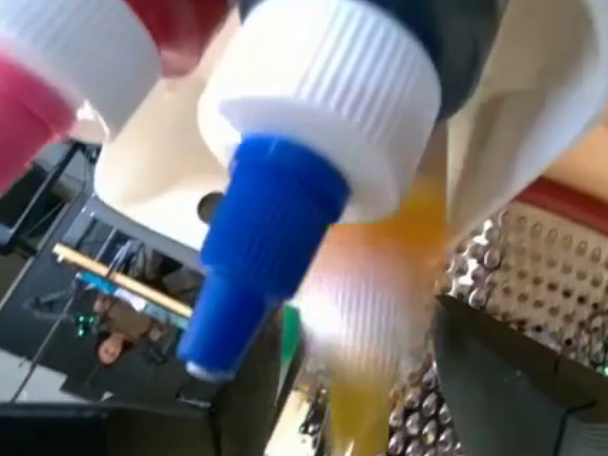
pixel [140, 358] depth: 3381 mm.
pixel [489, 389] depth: 75 mm.
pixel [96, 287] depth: 2929 mm.
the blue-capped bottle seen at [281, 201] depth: 47 mm.
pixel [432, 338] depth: 98 mm.
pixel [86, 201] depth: 2715 mm.
